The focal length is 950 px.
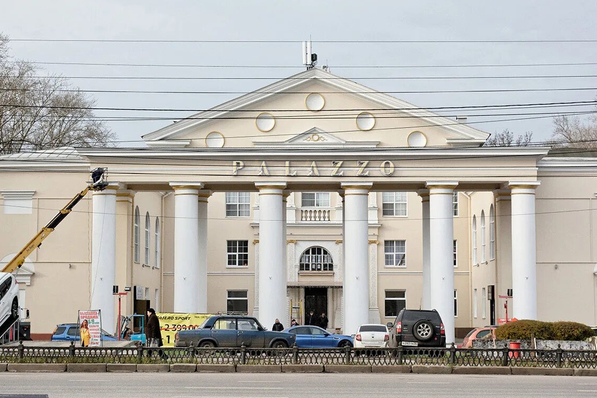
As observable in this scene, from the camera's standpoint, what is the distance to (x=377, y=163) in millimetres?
44912

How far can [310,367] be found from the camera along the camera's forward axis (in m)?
27.0

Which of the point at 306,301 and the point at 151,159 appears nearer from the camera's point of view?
the point at 151,159

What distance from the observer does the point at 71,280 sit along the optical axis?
48.4m

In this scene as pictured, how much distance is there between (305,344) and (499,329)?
8.14 m

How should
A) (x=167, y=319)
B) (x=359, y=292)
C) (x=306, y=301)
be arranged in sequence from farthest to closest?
(x=306, y=301)
(x=359, y=292)
(x=167, y=319)

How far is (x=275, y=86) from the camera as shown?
44.9m

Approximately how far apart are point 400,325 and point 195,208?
48.0 ft

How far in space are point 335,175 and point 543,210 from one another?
10928 millimetres

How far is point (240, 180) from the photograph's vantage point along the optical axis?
45211mm

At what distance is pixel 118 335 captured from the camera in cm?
4193

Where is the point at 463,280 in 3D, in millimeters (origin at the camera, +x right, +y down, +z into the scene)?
(10761, 5302, 62162)

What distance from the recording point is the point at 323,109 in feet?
148

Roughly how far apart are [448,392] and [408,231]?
145 ft

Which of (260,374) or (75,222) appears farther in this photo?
(75,222)

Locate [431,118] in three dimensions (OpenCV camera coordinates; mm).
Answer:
(6292, -3812, 44885)

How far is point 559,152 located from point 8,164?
29.4 metres

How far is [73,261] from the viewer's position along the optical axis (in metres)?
48.5

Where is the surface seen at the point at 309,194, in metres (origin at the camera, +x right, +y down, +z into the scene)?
(0.76, -0.32, 63.87)

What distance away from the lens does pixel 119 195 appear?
47348 mm

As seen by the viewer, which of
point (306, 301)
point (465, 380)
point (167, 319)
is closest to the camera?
point (465, 380)

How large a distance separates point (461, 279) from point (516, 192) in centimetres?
1816

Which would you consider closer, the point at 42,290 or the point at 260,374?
the point at 260,374
